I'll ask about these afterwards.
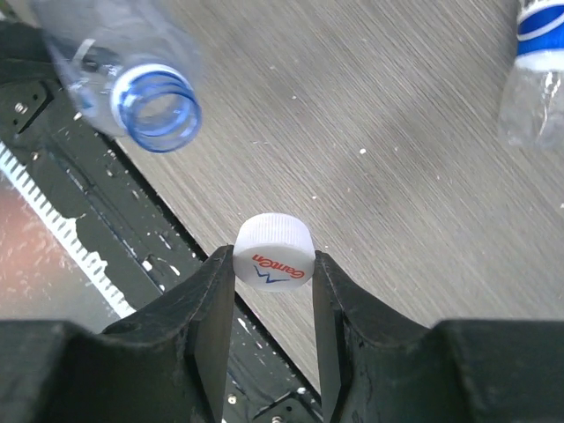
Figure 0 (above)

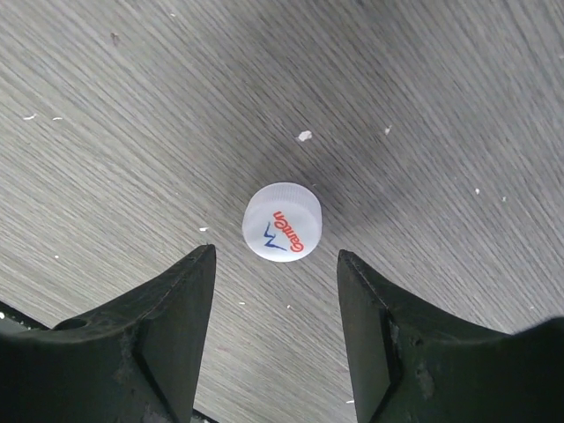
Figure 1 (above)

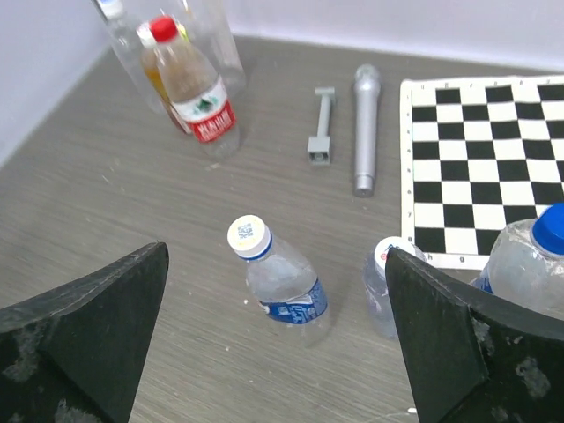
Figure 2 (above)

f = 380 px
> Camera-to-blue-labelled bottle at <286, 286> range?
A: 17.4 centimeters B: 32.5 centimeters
B
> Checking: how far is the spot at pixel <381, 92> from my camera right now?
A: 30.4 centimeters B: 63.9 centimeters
B
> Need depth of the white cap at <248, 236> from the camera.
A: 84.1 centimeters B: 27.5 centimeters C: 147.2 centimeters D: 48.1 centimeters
B
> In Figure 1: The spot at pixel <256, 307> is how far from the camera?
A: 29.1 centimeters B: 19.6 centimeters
B
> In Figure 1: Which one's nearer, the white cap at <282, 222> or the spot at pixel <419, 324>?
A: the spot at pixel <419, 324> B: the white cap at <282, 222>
A
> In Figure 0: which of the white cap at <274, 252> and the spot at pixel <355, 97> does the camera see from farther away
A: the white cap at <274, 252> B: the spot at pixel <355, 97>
B
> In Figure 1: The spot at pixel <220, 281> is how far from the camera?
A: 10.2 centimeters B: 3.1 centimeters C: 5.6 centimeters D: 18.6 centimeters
D
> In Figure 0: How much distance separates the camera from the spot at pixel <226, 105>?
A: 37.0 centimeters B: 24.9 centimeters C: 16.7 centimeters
A
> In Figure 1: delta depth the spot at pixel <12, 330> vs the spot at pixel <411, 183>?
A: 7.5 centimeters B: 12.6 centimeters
A
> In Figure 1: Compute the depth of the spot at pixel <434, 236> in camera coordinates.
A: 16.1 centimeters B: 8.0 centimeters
A
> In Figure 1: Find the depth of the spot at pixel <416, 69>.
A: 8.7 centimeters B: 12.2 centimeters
B
